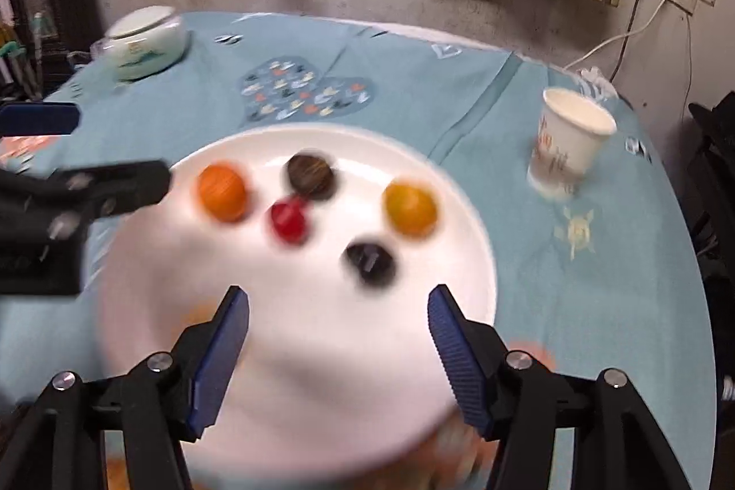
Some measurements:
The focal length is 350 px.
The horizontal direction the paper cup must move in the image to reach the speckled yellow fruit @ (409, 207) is left.
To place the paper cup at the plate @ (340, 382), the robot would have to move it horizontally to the left in the image.
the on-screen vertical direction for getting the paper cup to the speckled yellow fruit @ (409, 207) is down
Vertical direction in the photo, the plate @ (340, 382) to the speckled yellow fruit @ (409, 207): up.
